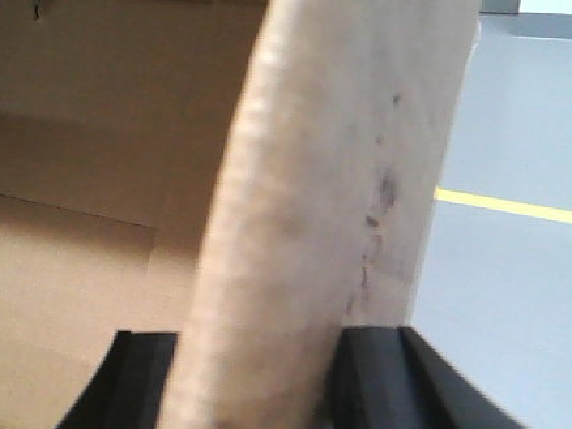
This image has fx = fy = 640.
From the viewpoint of this shot, is the surface at (x=196, y=239) under 70 cm away?
Answer:
Yep.
Need depth of the surface at (x=17, y=224) from the camera.
Answer:
It's roughly 35.7 cm from the lens.
In the actual world, the surface at (x=378, y=205) is how far from the surface at (x=196, y=239)?
Answer:
roughly 24.1 cm
Does the surface at (x=378, y=205) lie farther from the camera than the surface at (x=112, y=369)?
Answer:
Yep.
How far from the camera would you say the surface at (x=226, y=423) is?
Answer:
It's about 7.6 cm away.
